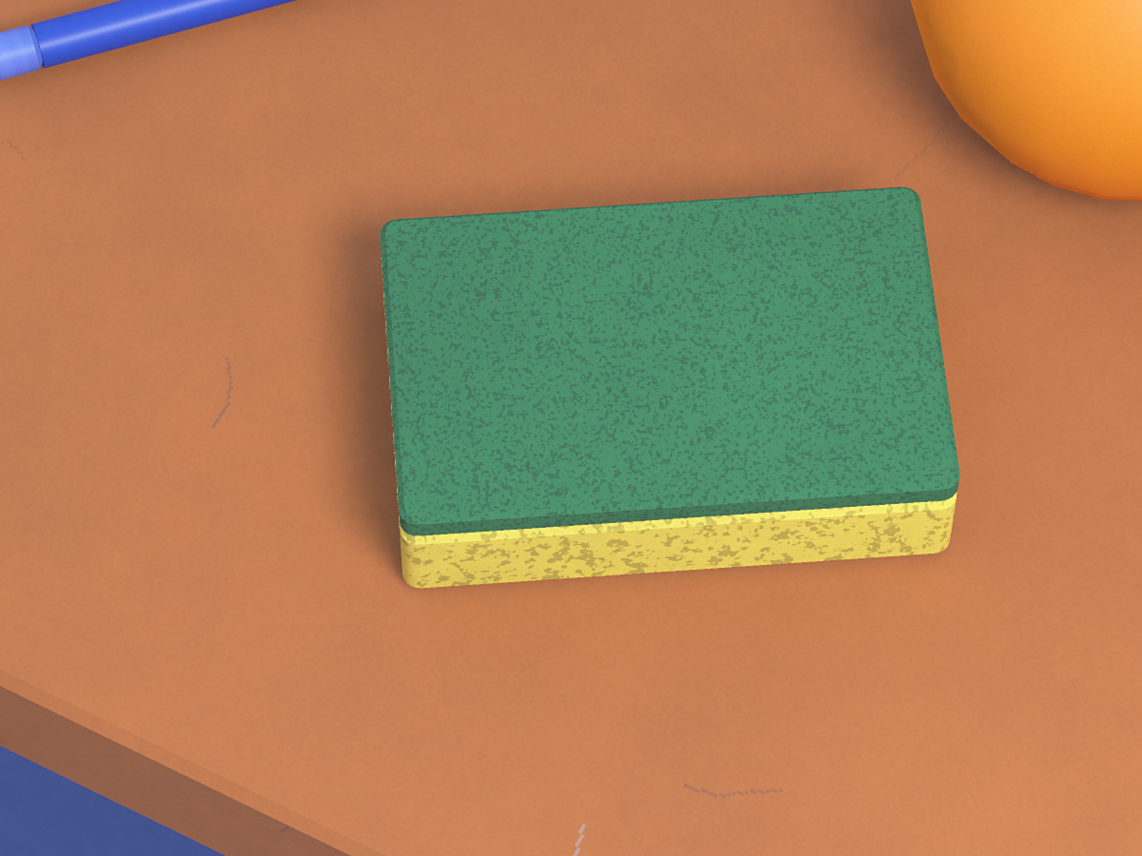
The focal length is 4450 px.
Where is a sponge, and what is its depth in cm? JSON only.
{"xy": [666, 387], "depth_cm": 77.7}
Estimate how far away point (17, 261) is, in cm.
82.1
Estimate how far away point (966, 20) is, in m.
0.786
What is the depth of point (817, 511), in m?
0.773
